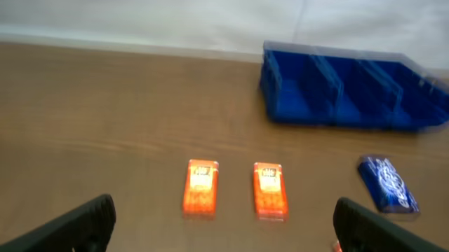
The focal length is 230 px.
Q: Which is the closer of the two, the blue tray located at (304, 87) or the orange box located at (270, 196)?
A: orange box
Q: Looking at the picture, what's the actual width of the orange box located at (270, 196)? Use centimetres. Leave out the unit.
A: 3.7
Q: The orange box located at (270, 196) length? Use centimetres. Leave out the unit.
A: 7.2
